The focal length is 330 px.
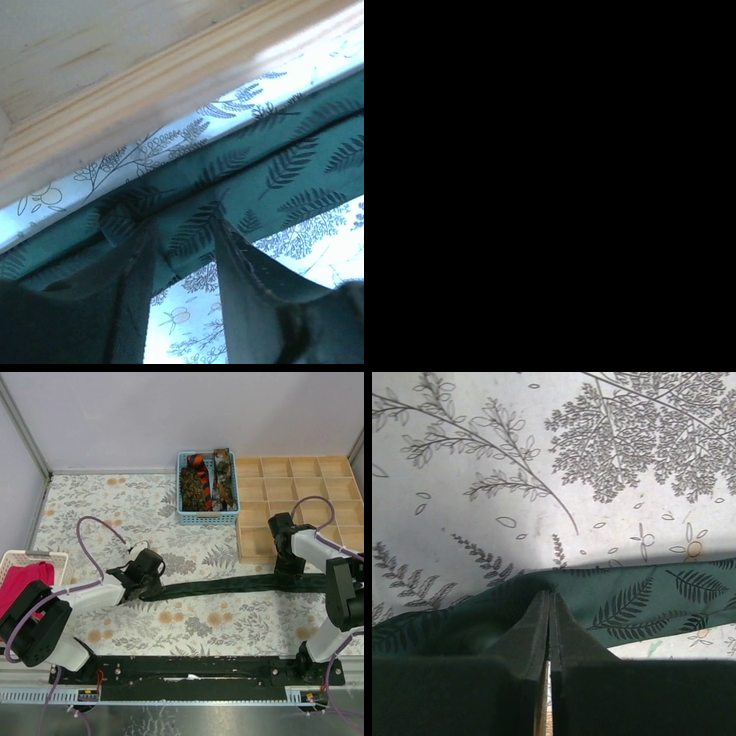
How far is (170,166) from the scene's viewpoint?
0.145m

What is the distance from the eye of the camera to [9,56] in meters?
0.107

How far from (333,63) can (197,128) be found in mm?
66

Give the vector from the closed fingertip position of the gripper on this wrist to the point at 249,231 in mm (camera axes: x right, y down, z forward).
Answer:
(34, 6, 23)

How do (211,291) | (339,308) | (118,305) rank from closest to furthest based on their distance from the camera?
(339,308), (118,305), (211,291)

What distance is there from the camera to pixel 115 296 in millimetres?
74

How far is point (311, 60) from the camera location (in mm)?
139

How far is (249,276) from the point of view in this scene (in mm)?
82

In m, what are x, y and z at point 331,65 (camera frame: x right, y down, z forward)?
(0.066, -0.051, 0.142)

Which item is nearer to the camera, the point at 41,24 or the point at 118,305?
the point at 118,305

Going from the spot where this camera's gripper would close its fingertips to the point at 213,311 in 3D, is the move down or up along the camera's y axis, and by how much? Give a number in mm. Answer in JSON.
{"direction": "down", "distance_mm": 62}

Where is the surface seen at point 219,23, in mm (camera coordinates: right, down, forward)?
(13, -57, 117)

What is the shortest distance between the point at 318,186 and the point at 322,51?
0.216 feet

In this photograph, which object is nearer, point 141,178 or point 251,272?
point 251,272

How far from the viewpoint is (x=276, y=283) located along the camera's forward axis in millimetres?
76

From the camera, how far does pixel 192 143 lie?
0.144 m

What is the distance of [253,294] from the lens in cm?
7.2

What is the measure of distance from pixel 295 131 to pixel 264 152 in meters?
0.017

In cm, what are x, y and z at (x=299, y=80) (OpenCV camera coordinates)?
(5.1, -4.4, 14.2)

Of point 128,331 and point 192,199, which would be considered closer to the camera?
point 128,331

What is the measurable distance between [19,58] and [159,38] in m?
0.047

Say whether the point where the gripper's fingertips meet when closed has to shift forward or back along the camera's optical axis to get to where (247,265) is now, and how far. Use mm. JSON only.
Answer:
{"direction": "back", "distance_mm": 59}

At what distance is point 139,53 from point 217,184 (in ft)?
0.223

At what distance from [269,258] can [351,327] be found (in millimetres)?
61

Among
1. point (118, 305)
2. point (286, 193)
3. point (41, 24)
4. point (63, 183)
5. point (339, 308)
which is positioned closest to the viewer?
point (339, 308)

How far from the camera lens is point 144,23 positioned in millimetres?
112

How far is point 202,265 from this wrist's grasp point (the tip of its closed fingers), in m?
0.038
